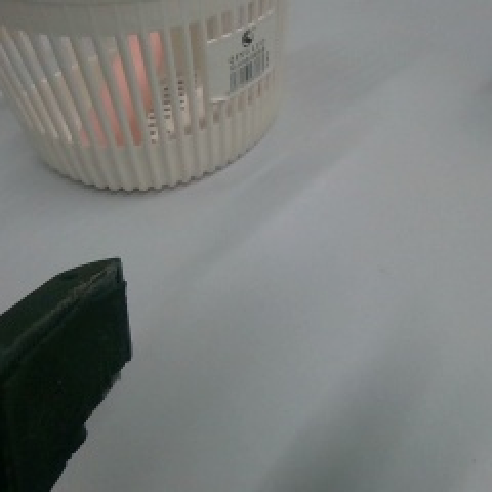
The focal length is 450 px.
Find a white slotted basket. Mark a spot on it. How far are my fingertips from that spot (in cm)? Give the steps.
Where the fingertips would meet: at (343, 271), depth ≈ 11.2 cm
White slotted basket: at (142, 107), depth ≈ 19.2 cm
Forward = object depth - fingertip depth = 19.2 - 11.2 = 8.0 cm
Right of the fingertips ≈ -8.0 cm
Down from the fingertips ≈ -6.7 cm
Distance = √(forward² + right² + down²) = √(8.0² + (-8.0)² + (-6.7)²) = 13.1 cm
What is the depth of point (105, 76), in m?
0.178
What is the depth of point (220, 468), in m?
0.147
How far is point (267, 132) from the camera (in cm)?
27.5
